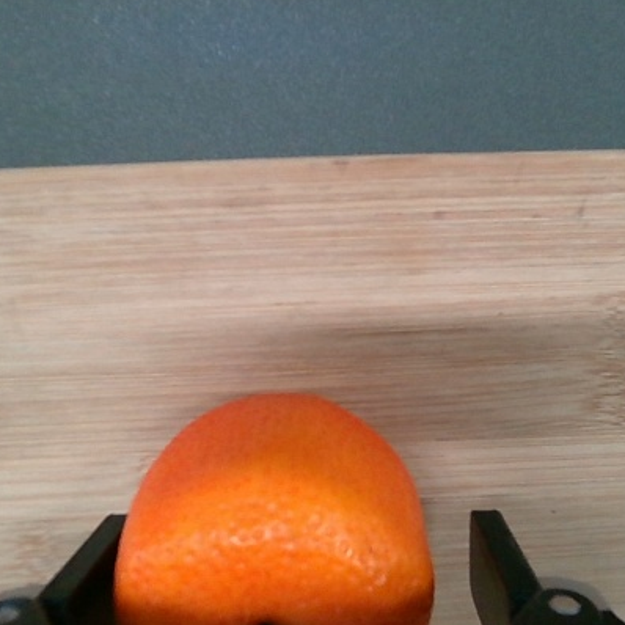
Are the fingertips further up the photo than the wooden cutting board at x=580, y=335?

No.

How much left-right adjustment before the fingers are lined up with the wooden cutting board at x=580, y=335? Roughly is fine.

To be in line with the wooden cutting board, the fingertips should slide 71 millimetres to the right.

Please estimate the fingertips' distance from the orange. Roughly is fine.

The distance from the fingertips to the orange is 62 millimetres.

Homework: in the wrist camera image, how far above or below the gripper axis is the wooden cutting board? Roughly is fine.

The up/down move of the end effector in its own frame that lines it up with the wooden cutting board is 60 millimetres up.

